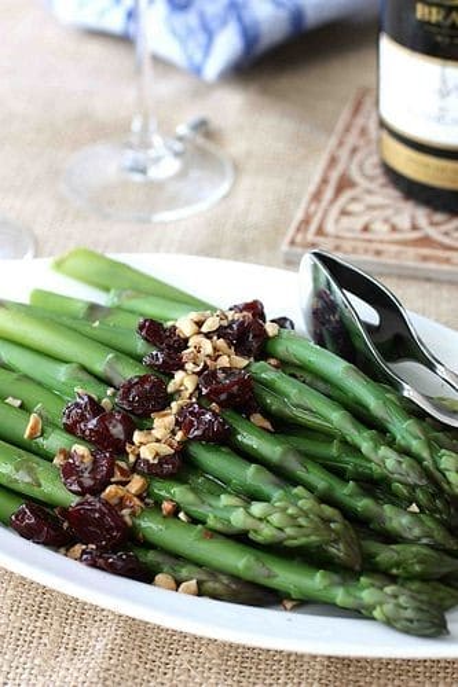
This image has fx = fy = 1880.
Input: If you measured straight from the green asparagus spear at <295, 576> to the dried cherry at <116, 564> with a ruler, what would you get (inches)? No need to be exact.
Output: 2 inches
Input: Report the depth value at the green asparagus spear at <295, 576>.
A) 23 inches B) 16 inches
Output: A
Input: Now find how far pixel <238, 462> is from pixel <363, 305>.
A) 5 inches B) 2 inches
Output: A
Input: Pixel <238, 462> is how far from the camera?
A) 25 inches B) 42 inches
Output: A
